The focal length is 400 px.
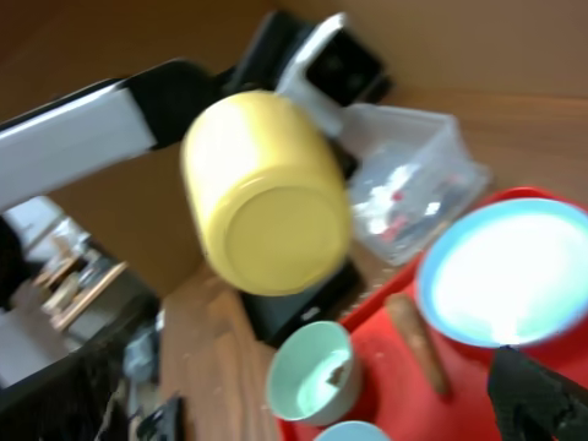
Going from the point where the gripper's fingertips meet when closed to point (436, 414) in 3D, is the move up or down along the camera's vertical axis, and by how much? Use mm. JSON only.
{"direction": "down", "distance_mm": 145}

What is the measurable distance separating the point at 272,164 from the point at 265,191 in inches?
0.41

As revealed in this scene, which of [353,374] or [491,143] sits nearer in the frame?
[353,374]

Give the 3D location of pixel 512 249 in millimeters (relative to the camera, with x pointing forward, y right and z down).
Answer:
(423, 236, 31)

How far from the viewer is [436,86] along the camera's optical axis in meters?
0.791

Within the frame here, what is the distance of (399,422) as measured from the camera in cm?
38.2

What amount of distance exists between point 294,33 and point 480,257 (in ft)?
1.024

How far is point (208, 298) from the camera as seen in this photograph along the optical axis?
2.770ft

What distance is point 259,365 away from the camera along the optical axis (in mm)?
585

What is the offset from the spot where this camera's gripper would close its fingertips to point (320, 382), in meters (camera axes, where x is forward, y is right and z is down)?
(0.378, 0.030, 0.159)

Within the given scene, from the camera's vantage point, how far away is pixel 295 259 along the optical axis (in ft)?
0.543

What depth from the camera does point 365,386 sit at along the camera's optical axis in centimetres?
43.5

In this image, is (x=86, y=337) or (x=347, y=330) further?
(x=86, y=337)

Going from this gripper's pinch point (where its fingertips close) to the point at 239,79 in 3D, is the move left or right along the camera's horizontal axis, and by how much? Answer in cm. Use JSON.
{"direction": "left", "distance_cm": 4.4}

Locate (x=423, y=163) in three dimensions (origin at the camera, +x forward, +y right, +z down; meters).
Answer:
(0.489, 0.160, -0.071)

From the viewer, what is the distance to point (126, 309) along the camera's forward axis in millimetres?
2350

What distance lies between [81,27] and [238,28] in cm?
30.3

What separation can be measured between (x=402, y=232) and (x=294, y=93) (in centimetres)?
31.9

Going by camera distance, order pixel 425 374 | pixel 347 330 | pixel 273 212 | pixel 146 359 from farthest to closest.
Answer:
pixel 146 359, pixel 347 330, pixel 425 374, pixel 273 212

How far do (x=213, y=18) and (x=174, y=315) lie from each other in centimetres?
64.6

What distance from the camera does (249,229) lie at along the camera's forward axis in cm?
15.4

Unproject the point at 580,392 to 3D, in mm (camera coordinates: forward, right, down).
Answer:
(69, 51, 31)

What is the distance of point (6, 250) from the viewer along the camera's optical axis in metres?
0.363

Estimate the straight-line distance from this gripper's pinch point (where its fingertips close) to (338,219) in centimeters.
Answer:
7.7

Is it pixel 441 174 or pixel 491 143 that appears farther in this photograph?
pixel 491 143

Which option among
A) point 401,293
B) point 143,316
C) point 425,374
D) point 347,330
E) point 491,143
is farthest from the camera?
point 143,316

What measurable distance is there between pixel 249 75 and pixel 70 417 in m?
0.281
